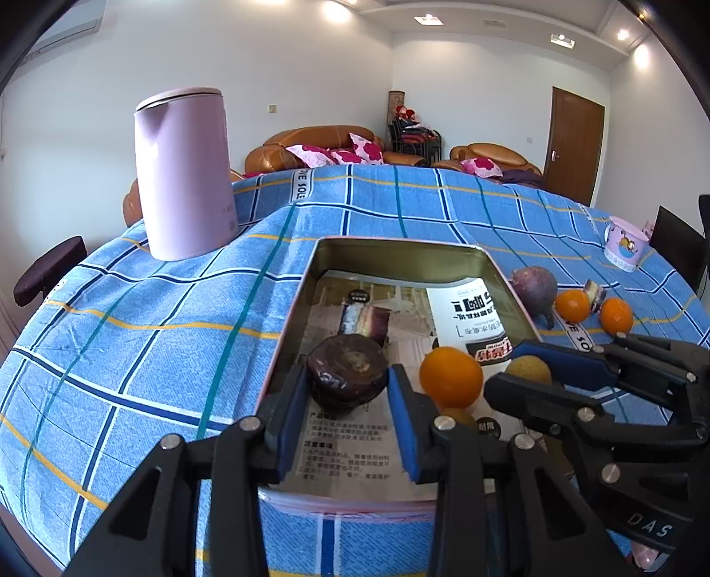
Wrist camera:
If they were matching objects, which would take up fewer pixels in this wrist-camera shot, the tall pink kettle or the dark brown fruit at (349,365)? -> the tall pink kettle
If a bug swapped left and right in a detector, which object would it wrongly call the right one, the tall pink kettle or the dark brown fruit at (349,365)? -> the tall pink kettle
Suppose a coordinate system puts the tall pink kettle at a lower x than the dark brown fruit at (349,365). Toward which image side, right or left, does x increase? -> right
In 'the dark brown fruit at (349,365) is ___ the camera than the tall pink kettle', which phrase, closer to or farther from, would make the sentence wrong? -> farther from
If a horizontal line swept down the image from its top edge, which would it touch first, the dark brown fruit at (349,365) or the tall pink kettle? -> the tall pink kettle
